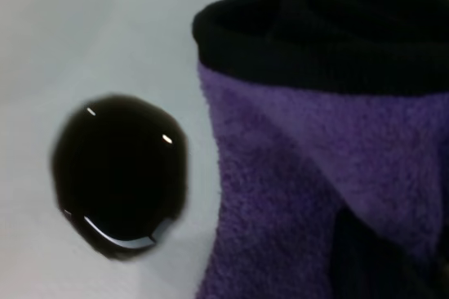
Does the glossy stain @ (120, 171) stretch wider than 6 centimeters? no
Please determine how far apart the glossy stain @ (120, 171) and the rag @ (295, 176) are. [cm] It comes to 5.3 centimeters.
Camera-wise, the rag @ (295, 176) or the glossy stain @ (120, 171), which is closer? The rag is in front.
